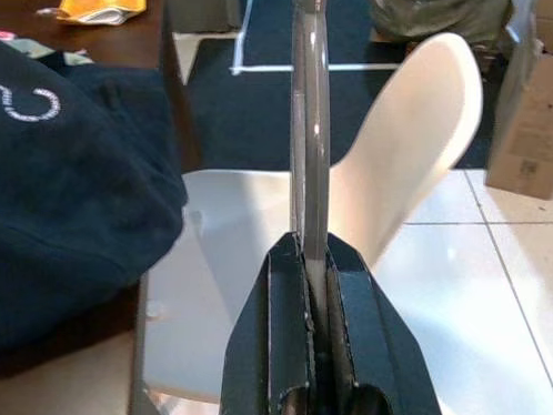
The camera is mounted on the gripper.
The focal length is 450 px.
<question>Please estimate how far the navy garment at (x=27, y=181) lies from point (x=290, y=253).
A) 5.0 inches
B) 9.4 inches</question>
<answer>B) 9.4 inches</answer>
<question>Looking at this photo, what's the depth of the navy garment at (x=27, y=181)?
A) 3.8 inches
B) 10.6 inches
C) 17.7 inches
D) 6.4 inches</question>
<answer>B) 10.6 inches</answer>
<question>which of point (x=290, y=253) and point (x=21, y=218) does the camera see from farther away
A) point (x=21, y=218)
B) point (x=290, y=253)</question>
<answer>A) point (x=21, y=218)</answer>
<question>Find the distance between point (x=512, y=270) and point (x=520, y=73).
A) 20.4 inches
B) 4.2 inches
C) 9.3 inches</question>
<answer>A) 20.4 inches</answer>
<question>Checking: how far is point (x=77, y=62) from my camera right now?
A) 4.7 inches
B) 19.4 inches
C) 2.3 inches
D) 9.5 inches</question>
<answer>B) 19.4 inches</answer>
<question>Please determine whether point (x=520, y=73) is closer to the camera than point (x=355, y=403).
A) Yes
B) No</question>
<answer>B) No</answer>
